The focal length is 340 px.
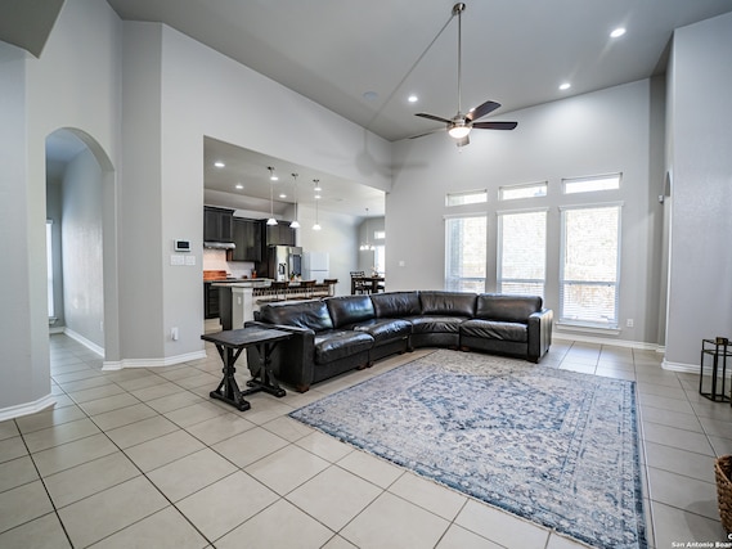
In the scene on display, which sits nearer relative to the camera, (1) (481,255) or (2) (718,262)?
(2) (718,262)

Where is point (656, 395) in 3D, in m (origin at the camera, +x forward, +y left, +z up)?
(3.26, -2.83, -1.18)

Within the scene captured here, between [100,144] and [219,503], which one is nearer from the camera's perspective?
[219,503]

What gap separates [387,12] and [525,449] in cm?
440

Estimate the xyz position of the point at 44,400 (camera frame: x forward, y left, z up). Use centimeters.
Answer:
(302, 282, -111)

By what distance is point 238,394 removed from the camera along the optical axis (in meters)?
3.03

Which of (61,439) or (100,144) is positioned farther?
(100,144)

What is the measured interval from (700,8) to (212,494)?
250 inches

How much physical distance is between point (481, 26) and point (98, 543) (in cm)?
540

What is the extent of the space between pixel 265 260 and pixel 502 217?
6648 mm

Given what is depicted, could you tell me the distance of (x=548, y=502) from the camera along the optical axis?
1798mm

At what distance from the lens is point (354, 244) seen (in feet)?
42.7

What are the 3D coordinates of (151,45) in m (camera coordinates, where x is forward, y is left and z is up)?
(3.99, 2.50, 2.67)

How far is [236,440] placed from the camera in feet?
8.06

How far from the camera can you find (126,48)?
3.96 metres

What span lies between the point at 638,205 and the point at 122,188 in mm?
7042

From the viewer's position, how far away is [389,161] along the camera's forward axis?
7739 millimetres

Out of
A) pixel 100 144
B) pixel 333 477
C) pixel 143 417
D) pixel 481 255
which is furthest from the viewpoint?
pixel 481 255

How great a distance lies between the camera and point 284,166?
19.2ft

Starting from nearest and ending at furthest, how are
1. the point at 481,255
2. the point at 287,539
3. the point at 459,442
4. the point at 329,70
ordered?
the point at 287,539 < the point at 459,442 < the point at 329,70 < the point at 481,255

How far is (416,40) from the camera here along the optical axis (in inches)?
166

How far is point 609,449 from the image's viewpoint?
7.59 ft

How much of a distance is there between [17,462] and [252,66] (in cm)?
497
